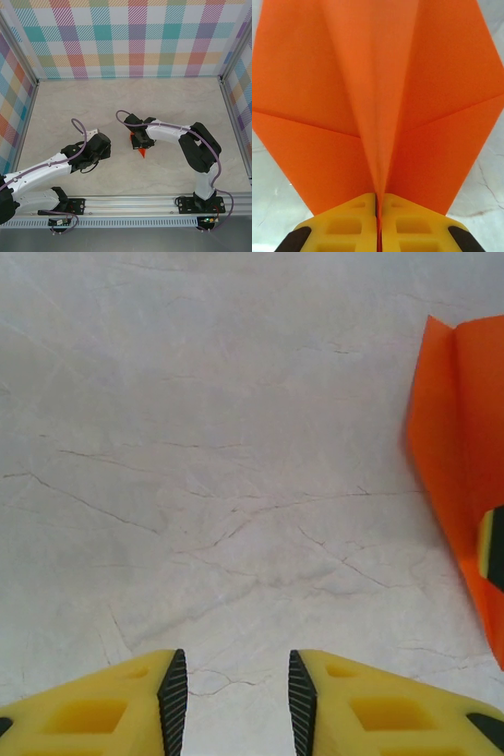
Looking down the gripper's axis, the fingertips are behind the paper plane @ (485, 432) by seventeen centimetres.
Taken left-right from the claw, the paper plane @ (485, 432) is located fourteen centimetres right.
